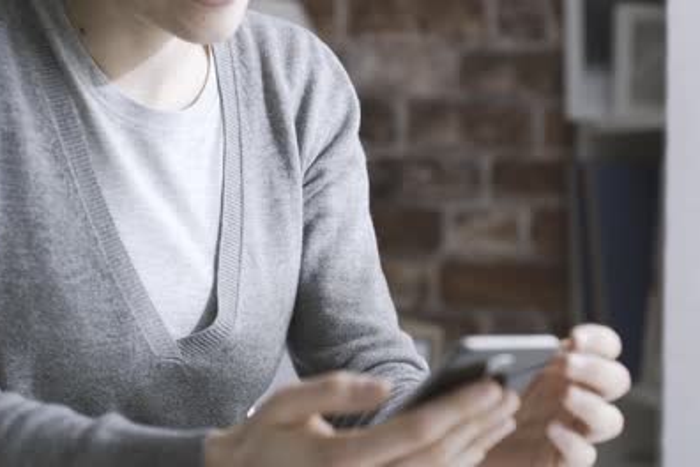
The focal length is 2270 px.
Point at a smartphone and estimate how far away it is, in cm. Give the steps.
Position in the image: (488, 363)
Opposite edges: (405, 405), (559, 344)
Apparent size = √((559 − 405)² + (405 − 344)²) = 166 px
Actual size ≈ 11.5 cm
Depth = focal length × actual size ÷ apparent size = 2270 × 11.5 ÷ 166 = 157.3 cm
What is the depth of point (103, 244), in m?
1.855
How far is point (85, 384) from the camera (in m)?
1.870
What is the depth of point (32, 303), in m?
1.835
